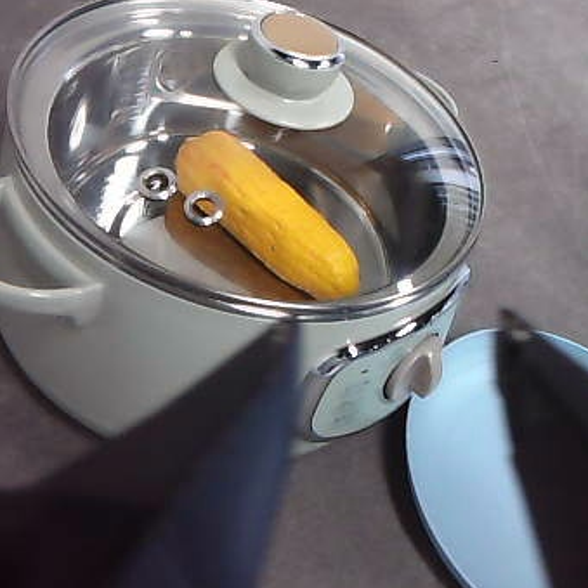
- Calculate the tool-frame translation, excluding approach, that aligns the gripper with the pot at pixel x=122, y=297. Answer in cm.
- 11.1 centimeters left, 8.4 centimeters down
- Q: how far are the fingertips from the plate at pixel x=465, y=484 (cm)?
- about 34.1 centimeters
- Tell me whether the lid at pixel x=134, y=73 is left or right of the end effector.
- left
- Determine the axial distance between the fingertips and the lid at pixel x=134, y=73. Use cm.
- about 31.7 centimeters
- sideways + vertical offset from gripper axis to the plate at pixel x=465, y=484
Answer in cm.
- 3.7 centimeters right, 24.2 centimeters down
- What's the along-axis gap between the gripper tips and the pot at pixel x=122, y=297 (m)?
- about 0.165 meters
